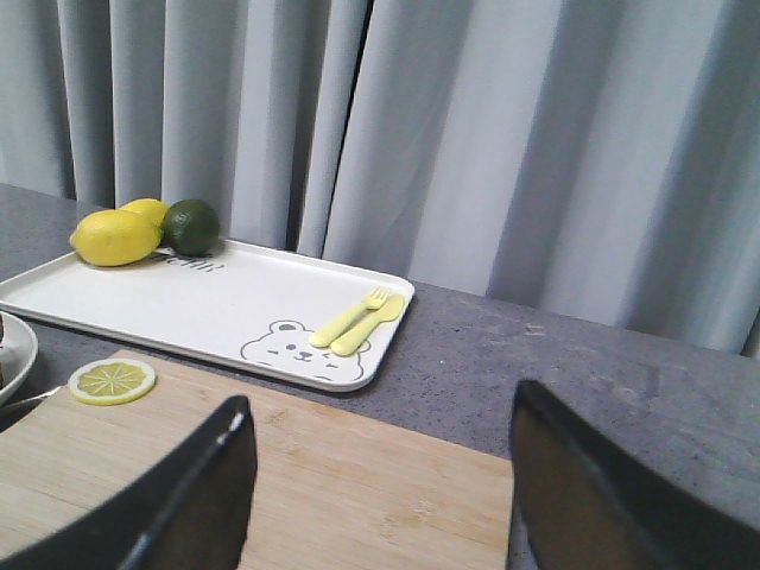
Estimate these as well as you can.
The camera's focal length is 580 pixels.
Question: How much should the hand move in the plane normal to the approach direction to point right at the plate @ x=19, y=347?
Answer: Left 27.6 cm, then down 14.1 cm.

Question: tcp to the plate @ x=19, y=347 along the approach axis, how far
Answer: 30.7 cm.

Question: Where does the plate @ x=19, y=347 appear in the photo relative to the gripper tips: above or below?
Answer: Above.

